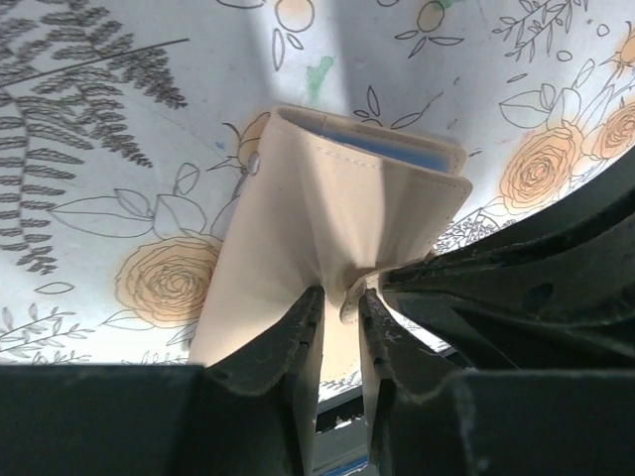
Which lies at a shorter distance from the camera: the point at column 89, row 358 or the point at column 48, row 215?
point at column 48, row 215
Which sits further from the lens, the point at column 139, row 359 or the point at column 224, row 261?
point at column 139, row 359
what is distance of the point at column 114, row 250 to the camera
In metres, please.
0.131
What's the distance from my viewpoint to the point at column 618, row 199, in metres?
0.077
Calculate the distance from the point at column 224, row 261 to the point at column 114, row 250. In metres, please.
0.032
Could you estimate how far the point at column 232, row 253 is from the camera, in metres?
0.135
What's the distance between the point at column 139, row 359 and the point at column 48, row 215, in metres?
0.068
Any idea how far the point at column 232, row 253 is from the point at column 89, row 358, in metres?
0.068
